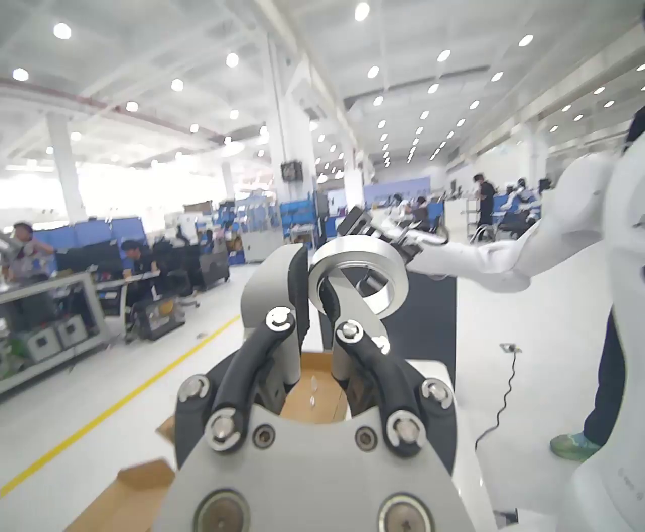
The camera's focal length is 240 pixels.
How far does point (571, 269) lie from the point of view of this shot? Answer in a sentence.
The image puts point (571, 269) at a depth of 3.04 meters.
Would you say point (360, 127) sits under 20 meters away from the camera?
yes
Can you tell how far point (331, 19) is from the camera? Answer in a sentence.
The z-distance from the camera to point (331, 19) is 4.37 meters.
